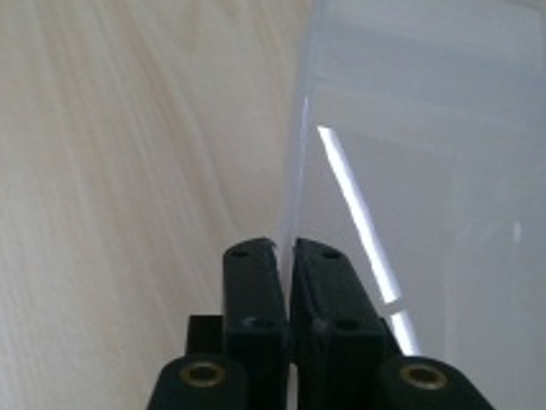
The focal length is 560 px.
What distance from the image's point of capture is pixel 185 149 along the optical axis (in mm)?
190

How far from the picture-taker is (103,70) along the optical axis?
196 millimetres

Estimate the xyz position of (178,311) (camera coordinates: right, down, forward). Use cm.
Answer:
(-2.9, 3.2, 16.6)

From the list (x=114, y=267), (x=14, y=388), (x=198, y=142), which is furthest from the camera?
(x=198, y=142)

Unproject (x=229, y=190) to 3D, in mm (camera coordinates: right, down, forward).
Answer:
(-15, -5, 187)

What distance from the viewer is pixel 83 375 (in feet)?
0.497

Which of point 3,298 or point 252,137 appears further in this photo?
point 252,137

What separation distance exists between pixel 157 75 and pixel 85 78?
0.025 m

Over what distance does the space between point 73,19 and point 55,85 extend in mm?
30

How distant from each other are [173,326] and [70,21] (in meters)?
0.118

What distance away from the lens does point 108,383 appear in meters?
0.152

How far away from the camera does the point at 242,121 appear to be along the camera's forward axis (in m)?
0.201

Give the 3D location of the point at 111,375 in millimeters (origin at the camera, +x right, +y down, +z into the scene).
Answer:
(-46, 49, 153)

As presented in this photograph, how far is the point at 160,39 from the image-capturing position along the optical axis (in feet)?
0.681

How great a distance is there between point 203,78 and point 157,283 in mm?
80

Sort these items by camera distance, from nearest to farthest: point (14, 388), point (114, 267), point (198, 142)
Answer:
point (14, 388) < point (114, 267) < point (198, 142)

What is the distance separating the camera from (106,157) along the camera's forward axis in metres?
0.182

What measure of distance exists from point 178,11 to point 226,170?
0.070 metres

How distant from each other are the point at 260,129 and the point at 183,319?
0.244 ft

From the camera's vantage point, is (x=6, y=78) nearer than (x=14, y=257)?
No

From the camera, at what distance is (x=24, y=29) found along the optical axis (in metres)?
0.195

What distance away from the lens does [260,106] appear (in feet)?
0.674

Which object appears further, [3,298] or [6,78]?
[6,78]
